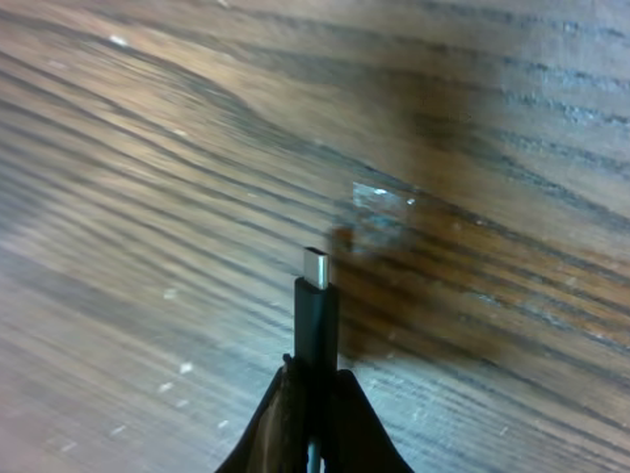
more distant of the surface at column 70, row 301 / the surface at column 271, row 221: surface at column 70, row 301
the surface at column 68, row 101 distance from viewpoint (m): 0.112
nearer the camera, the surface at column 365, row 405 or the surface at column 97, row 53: surface at column 365, row 405
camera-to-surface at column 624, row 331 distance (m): 0.087
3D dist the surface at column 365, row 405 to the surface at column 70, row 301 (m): 0.100
